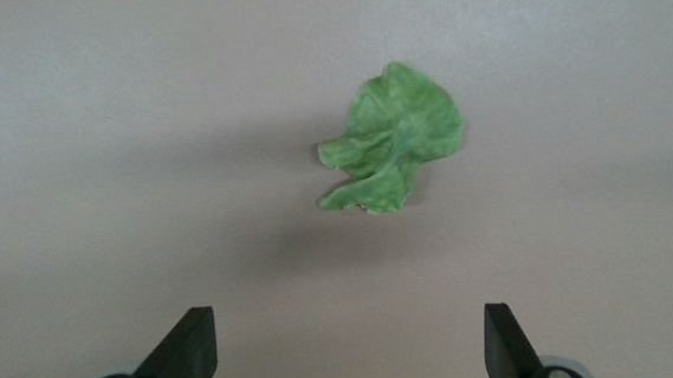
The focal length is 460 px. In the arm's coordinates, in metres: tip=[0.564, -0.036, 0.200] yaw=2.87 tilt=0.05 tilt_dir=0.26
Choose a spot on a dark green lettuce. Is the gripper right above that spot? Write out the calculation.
Dark green lettuce: pixel (394, 142)
Where the gripper would land: (376, 184)
Gap right in the picture ≈ 0.014 m
Gap up in the picture ≈ 0.034 m
Picture right, in the arm's axes = (cos(yaw), sin(yaw)) = (cos(2.87), sin(2.87)) = (-0.963, 0.268)
Picture up, in the arm's axes = (-sin(yaw), cos(yaw)) = (-0.268, -0.963)
Move = gap right × picture right + gap up × picture up = 0.014 × (-0.963, 0.268) + 0.034 × (-0.268, -0.963) = (-0.023, -0.029) m
New position = tip + move = (0.564, -0.036) + (-0.023, -0.029) = (0.541, -0.065) m
Distance to move = √((-0.023)² + (-0.029)²) = 0.037 m
Lined up (within 0.02 m)? 0.037 ≥ 0.02, so no
